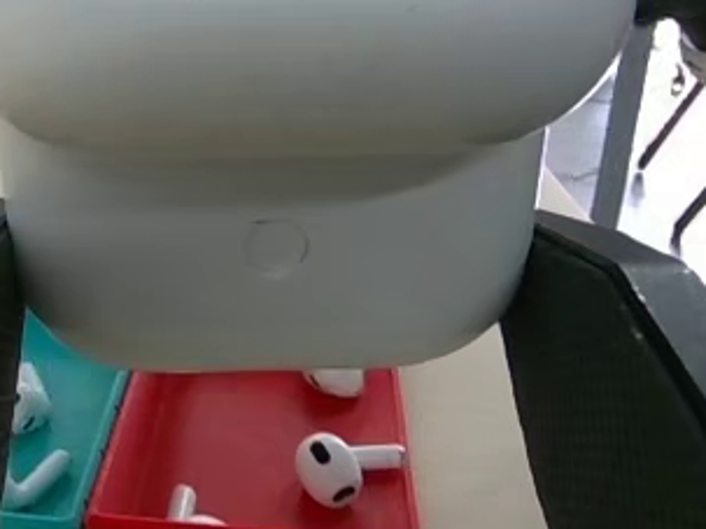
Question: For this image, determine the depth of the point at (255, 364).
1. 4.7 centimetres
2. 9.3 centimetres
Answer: 2.

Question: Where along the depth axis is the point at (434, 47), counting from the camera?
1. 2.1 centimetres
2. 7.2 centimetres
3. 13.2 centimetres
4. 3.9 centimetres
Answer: 2.

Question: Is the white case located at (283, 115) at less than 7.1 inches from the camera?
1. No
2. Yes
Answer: 2.

